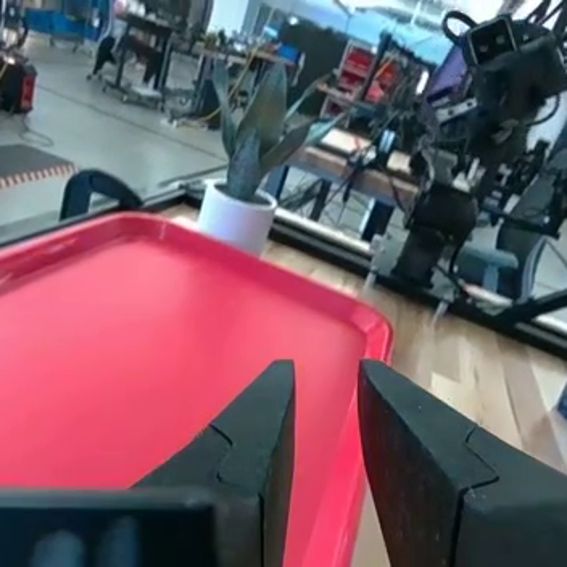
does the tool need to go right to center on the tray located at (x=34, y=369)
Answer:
no
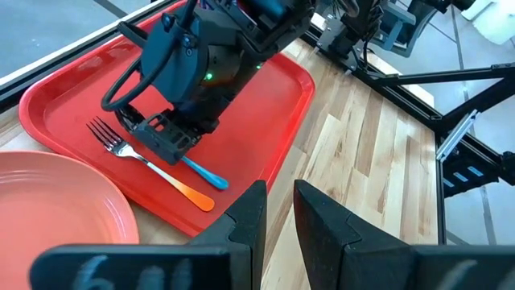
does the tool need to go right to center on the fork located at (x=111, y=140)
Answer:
no
